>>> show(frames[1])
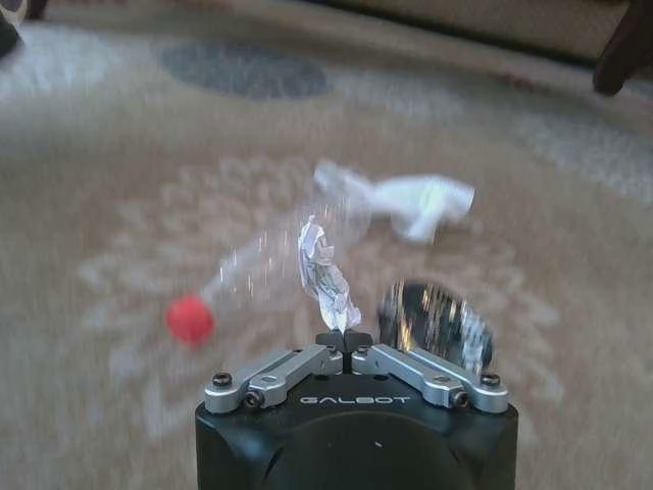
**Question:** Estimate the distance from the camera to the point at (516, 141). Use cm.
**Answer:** It's about 79.6 centimeters away.

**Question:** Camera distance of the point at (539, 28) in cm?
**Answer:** 163.3 centimeters from the camera.

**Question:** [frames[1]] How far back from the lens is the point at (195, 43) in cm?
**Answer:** Estimated at 94.2 centimeters.

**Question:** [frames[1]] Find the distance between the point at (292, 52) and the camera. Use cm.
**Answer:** Looks like 103.5 centimeters.

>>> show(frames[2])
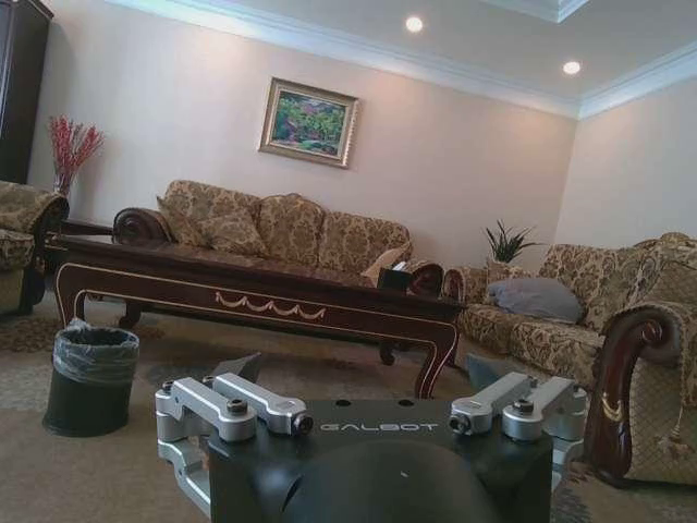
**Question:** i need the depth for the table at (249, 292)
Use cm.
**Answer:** I'd estimate 175.7 centimeters.

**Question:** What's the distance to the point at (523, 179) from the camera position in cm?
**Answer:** Somewhere near 413.0 centimeters.

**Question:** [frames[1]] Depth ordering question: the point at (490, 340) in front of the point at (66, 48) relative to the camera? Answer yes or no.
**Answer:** yes

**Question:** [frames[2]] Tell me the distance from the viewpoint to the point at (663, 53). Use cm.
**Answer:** It's roughly 318.8 centimeters from the lens.

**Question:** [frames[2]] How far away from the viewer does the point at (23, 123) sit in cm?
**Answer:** The depth is 328.1 centimeters.

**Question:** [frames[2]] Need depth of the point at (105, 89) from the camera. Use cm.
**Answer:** The depth is 351.5 centimeters.

